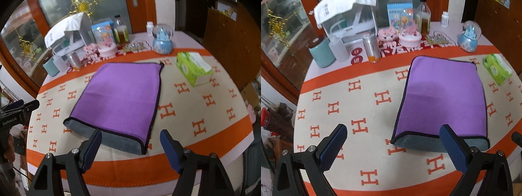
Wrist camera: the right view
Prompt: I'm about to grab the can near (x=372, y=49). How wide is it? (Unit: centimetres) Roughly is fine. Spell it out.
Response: five centimetres

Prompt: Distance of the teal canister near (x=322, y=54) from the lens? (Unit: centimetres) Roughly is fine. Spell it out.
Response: forty centimetres

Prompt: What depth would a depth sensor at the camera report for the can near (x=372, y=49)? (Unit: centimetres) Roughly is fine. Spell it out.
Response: thirty-eight centimetres

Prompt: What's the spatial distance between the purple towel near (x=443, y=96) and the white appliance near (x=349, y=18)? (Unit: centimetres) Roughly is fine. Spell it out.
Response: fifty-one centimetres

